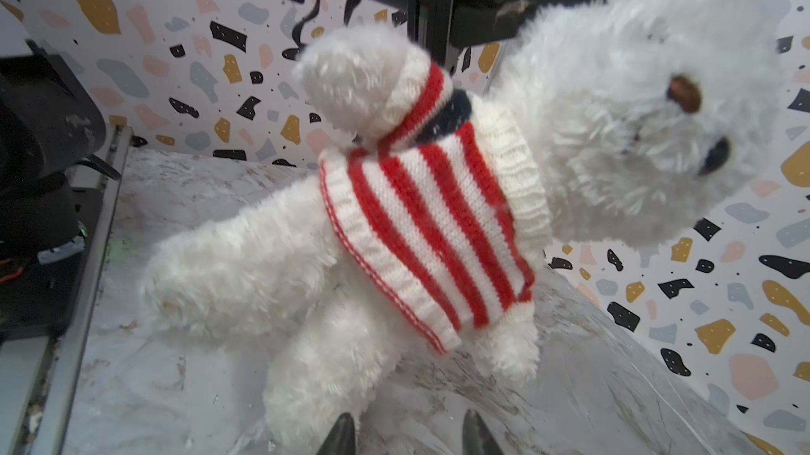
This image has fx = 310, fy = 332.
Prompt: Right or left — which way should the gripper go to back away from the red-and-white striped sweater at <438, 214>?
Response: Left

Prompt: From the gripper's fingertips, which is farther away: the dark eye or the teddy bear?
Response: The dark eye

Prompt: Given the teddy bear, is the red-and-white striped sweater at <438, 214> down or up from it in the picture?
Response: Down

